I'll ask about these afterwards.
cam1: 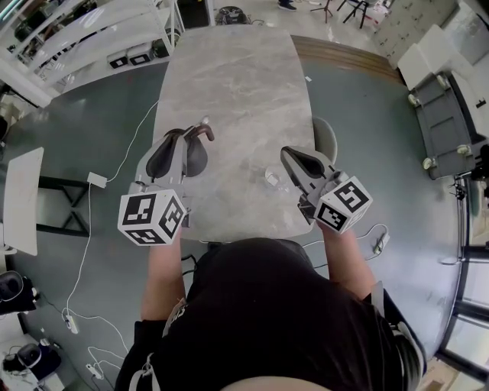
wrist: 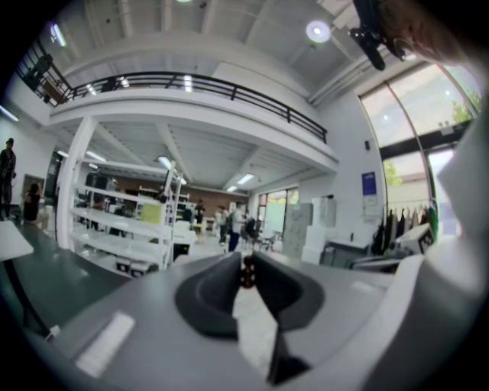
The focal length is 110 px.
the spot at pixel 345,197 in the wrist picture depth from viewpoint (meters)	2.06
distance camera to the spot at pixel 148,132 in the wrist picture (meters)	1.90
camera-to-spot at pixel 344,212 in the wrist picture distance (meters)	2.04
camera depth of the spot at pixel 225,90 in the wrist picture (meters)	1.75
